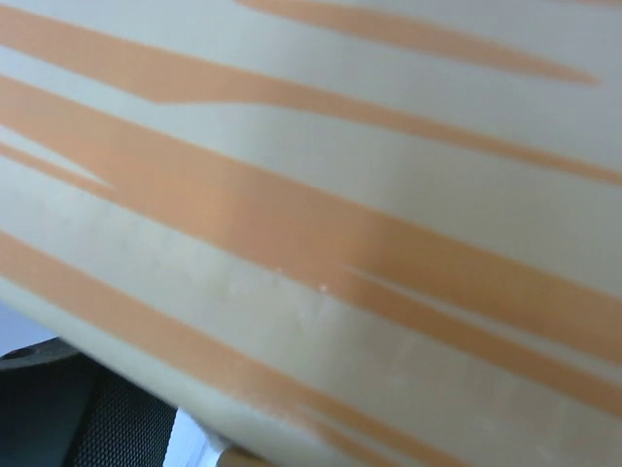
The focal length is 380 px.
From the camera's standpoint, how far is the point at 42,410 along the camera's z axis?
0.215ft

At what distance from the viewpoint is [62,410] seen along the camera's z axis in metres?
0.070
